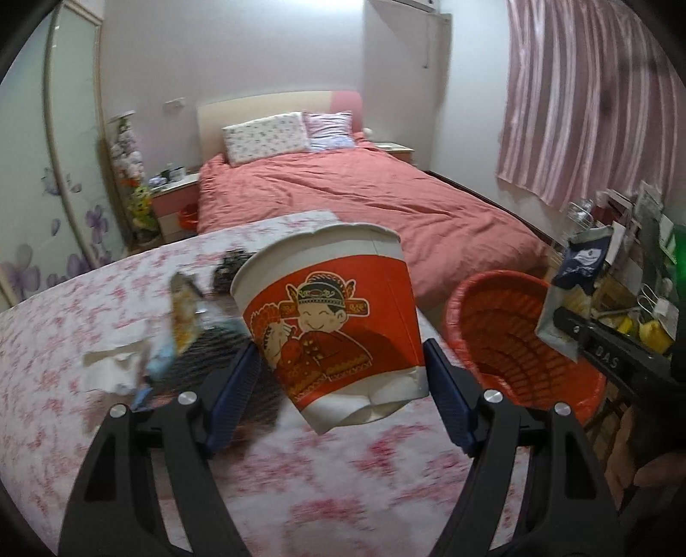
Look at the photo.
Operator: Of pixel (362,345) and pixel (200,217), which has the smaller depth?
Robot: pixel (362,345)
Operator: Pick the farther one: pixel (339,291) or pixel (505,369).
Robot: pixel (505,369)
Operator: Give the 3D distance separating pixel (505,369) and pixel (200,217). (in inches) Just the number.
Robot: 57.6
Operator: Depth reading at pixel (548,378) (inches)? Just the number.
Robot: 13.5
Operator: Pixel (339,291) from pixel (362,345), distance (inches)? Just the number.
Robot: 0.8
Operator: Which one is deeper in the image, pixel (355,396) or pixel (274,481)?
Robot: pixel (274,481)
